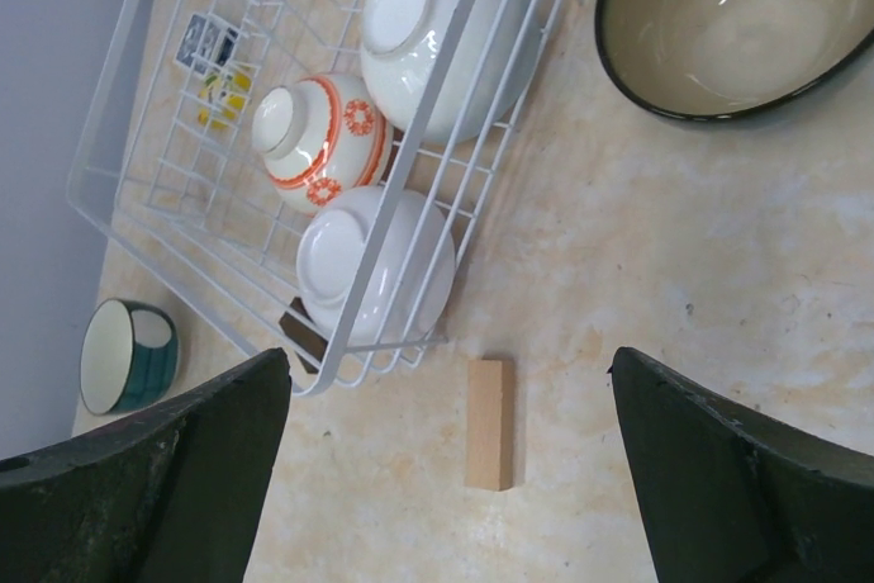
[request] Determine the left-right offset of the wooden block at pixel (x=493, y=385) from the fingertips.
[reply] 2.1 centimetres right
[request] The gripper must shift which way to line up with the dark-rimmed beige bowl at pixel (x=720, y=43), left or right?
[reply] right
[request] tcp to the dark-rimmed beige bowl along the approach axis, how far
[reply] about 19.5 centimetres
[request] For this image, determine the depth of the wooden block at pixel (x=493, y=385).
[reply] about 32.5 centimetres
